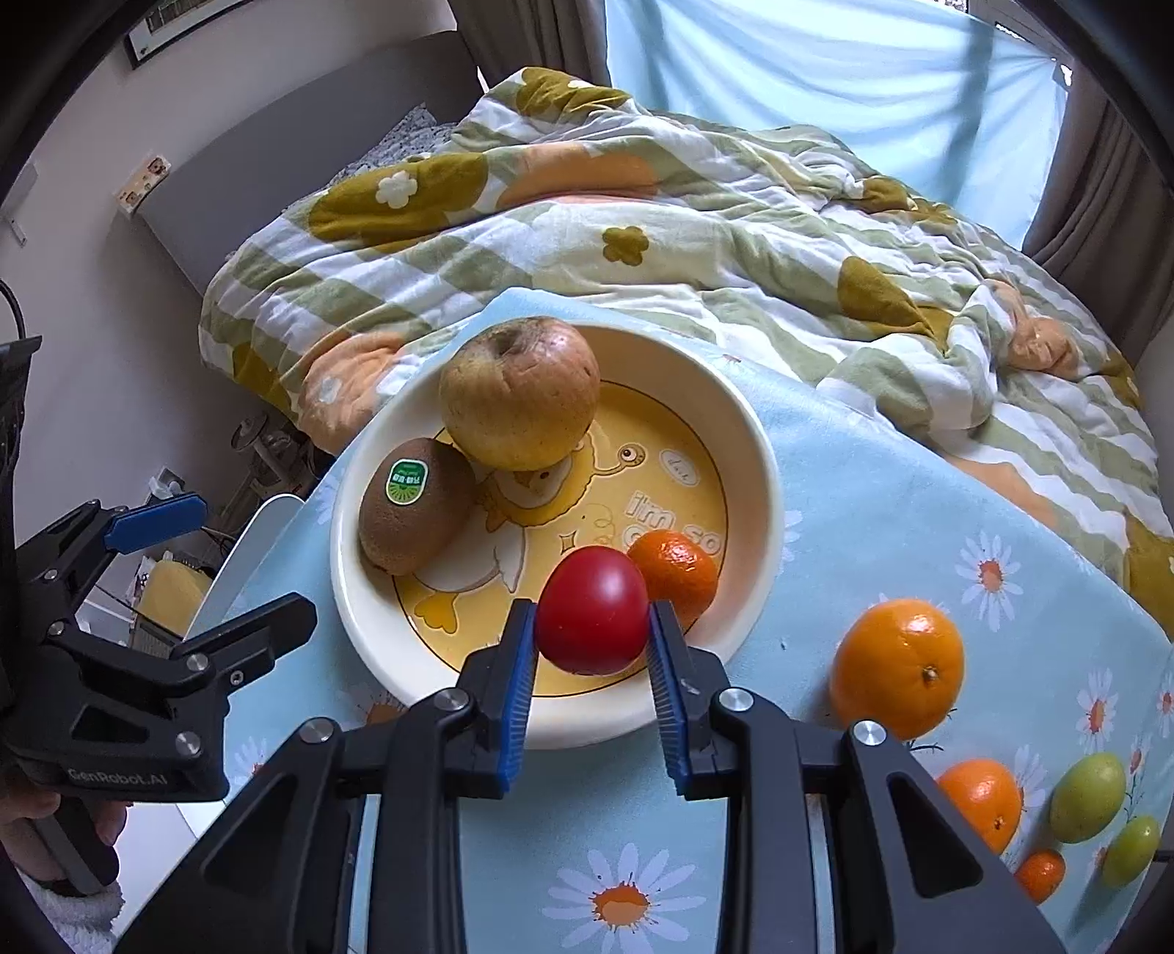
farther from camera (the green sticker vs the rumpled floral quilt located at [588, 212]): rumpled floral quilt
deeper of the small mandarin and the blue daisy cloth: blue daisy cloth
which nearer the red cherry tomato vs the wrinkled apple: red cherry tomato
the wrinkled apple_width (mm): 71
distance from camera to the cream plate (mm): 174
